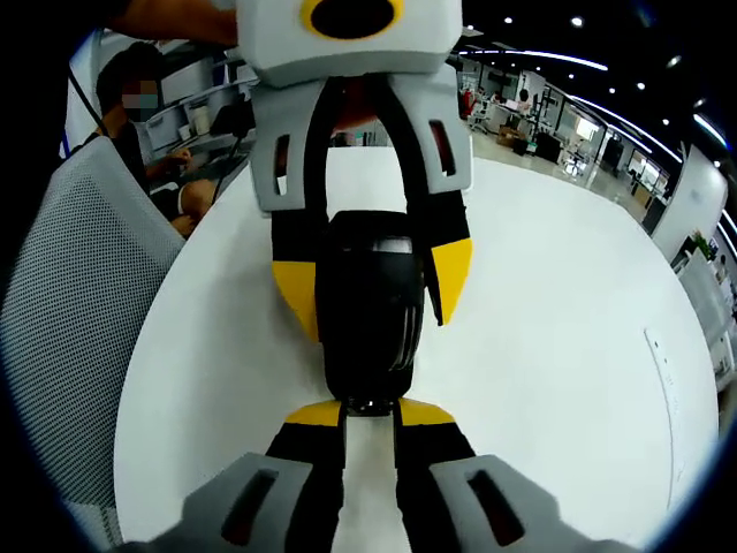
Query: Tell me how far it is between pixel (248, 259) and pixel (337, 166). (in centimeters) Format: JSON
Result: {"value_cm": 22.1}
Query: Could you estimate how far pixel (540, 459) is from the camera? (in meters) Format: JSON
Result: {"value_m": 0.098}
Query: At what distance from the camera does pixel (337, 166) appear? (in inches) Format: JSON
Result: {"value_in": 13.4}
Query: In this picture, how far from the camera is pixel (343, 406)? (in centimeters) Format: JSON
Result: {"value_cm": 9.5}
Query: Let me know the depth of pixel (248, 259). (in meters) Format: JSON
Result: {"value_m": 0.200}
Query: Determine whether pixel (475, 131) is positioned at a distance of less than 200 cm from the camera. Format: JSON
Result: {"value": false}
